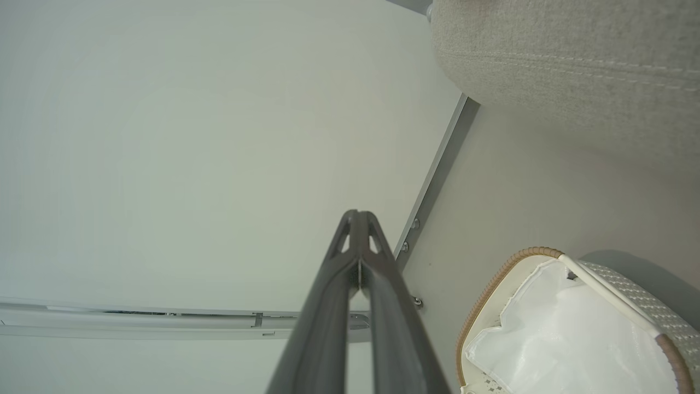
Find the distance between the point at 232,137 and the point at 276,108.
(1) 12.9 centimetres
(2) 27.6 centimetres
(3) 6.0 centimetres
1
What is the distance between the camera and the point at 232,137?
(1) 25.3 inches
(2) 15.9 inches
1
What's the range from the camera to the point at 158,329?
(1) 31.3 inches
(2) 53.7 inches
1
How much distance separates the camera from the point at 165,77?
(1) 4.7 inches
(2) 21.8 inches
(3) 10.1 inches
2
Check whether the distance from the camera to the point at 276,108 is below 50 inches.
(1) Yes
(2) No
1
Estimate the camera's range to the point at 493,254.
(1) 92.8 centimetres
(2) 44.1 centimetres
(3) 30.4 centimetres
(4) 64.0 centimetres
4
